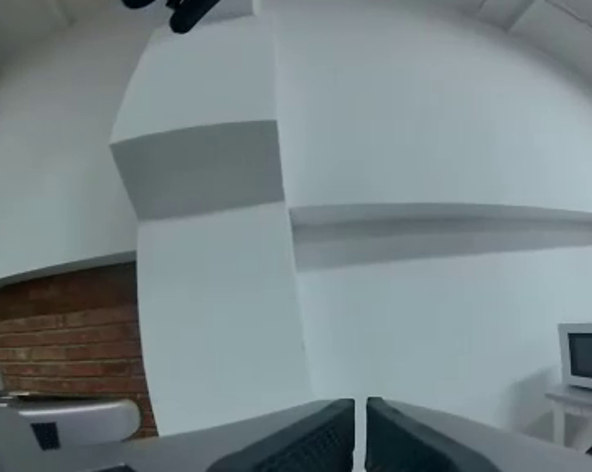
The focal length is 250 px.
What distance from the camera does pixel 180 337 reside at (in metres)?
0.544

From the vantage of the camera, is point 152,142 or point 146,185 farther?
point 146,185

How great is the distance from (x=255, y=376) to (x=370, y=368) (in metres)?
0.361

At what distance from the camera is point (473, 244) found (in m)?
0.783

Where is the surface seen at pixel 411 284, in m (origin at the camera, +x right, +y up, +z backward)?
(0.375, -0.157, -0.737)

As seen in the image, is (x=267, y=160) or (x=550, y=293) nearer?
(x=267, y=160)

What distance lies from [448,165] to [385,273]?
427 millimetres

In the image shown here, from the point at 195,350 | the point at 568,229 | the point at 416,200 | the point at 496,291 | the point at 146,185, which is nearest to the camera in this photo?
the point at 195,350

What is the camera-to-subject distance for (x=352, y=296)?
730 millimetres

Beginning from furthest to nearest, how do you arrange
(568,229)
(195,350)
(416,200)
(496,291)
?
1. (568,229)
2. (496,291)
3. (416,200)
4. (195,350)

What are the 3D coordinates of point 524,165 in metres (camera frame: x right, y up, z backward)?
(0.908, 0.337, -0.744)

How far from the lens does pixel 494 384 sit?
2.004 ft

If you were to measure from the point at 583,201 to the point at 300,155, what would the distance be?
135.5 centimetres

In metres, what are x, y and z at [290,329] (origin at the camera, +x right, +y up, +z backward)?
(-0.018, -0.210, -0.543)

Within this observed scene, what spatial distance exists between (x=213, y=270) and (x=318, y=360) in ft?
1.282

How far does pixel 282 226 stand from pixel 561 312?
1285mm

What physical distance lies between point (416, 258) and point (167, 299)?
0.742 metres

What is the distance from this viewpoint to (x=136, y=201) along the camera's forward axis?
0.609 m

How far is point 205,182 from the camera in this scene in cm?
59.9

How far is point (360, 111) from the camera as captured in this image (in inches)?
30.37

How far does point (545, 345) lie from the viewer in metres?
0.640

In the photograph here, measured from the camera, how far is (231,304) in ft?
1.849

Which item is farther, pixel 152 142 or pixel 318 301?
pixel 318 301
